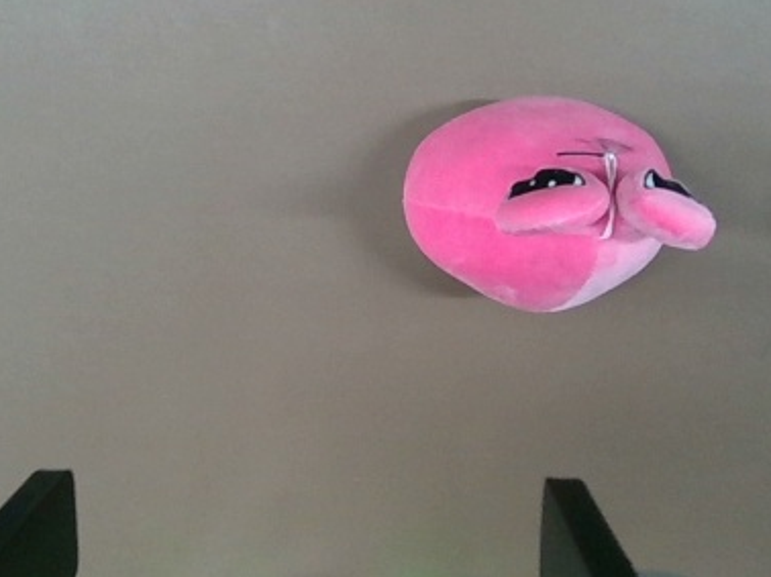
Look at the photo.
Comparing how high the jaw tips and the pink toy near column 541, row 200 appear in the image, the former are lower.
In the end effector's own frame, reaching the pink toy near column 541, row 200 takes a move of 11 cm right, 5 cm up and 28 cm forward.
